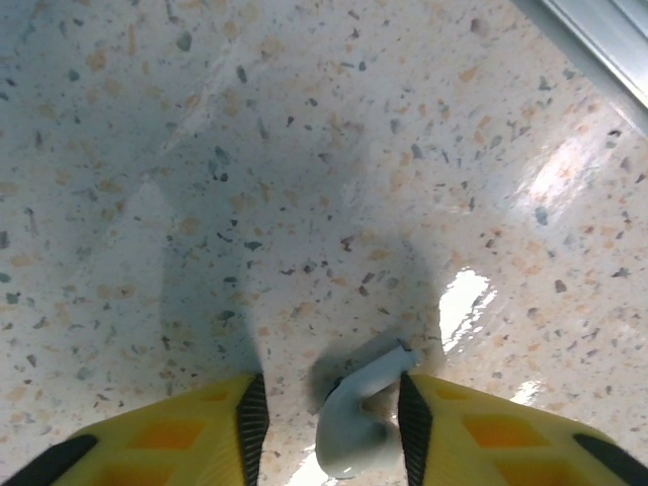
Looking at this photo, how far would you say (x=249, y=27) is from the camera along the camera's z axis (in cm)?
7.1

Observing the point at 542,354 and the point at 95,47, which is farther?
the point at 542,354

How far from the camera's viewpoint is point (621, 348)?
0.324 ft

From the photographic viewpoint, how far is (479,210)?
0.278 feet

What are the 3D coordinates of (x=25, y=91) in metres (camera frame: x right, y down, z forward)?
(-0.054, -0.028, 0.070)

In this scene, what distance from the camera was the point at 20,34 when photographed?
0.222 feet

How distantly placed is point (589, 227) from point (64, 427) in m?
0.128

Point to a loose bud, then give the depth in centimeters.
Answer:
(354, 420), 8.6 centimeters

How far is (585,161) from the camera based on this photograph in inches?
3.31

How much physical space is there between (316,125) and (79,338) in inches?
2.65

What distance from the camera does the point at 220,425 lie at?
0.065 meters

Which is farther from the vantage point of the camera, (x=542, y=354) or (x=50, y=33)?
(x=542, y=354)

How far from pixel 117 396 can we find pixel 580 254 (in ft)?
0.362

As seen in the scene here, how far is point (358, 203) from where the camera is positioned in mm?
82

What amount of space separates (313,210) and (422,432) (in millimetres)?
47

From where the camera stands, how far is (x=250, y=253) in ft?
0.271

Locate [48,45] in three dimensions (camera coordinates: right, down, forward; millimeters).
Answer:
(-48, -35, 69)
